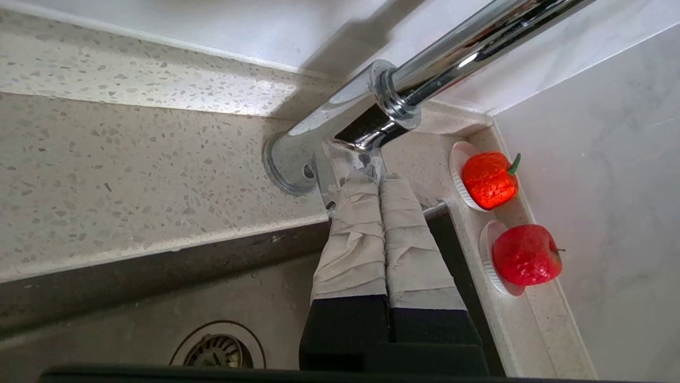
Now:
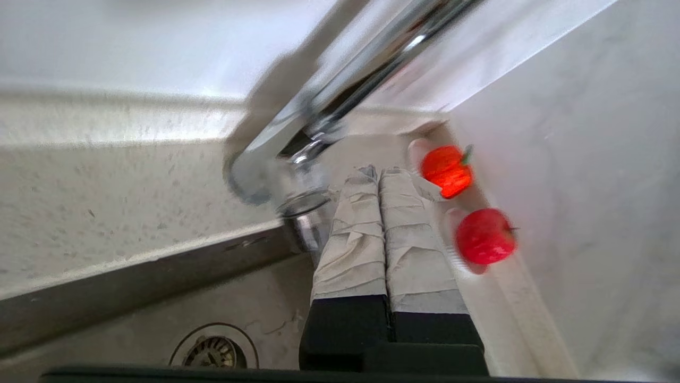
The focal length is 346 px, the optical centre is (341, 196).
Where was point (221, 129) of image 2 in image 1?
[264, 104]
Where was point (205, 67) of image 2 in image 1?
[262, 24]
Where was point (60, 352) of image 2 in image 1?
[53, 340]
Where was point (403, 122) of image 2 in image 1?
[448, 122]
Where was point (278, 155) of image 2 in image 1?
[332, 140]
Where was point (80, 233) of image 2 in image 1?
[92, 210]
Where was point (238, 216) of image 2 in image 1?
[275, 207]
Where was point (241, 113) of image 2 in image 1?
[290, 87]
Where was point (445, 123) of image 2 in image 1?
[489, 128]
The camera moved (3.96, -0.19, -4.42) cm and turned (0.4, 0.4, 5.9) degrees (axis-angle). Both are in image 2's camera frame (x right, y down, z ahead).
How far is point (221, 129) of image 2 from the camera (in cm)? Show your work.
In image 1: (264, 104)
Lens distortion: small
Without the rotation = (264, 104) rotated by (-0.4, -0.4, -5.9) degrees = (253, 115)
Shift in x = 253 - 221 = 32 px
Pixels from centre = 253 - 341 = -88 px
Depth = (focal length · move right - pixels from centre · move ahead) / shift = (346 · 3.96 - (-88) · (-4.42)) / 32 = (1370.16 - 388.96) / 32 = 981.2 / 32 = 30.7 cm
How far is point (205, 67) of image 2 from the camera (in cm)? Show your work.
In image 1: (262, 24)
Lens distortion: small
Without the rotation = (262, 24) rotated by (-0.4, -0.4, -5.9) degrees = (243, 36)
Shift in x = 243 - 205 = 38 px
Pixels from centre = 243 - 341 = -98 px
Depth = (focal length · move right - pixels from centre · move ahead) / shift = (346 · 3.96 - (-98) · (-4.42)) / 38 = (1370.16 - 433.16) / 38 = 937 / 38 = 24.7 cm
